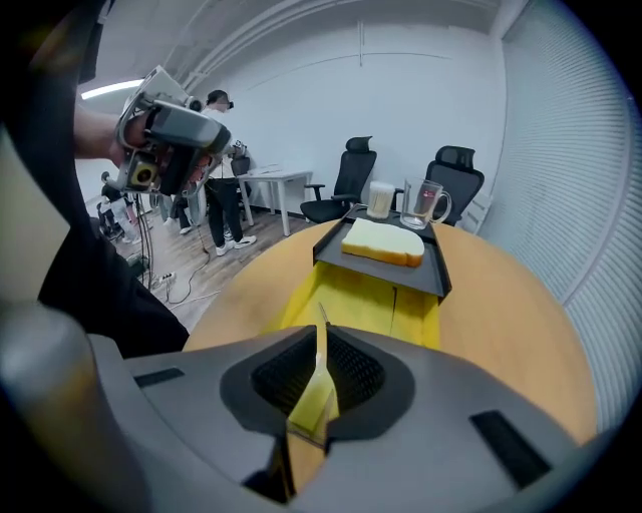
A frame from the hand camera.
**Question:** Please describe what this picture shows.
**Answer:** A wide-angle view from a gripper shows a round wooden table bearing a slice of bread, a glass mug and a dark tray on a yellow object, with office chairs and people in the room beyond.

**Question:** Depth check: which is nearer the camera, the spot at (288, 148) or the yellow box at (366, 300)?
**Answer:** the yellow box at (366, 300)

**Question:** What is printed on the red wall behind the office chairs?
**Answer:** The wall is white, not red.

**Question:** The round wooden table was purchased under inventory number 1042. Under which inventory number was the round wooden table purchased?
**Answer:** The round wooden table was purchased under inventory number 1042.

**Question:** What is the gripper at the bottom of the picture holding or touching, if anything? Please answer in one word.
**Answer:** Spatula

**Question:** What is the true 3D distance from the spot at (262, 316) to the yellow box at (366, 300)?
**Answer:** about 6.7 in

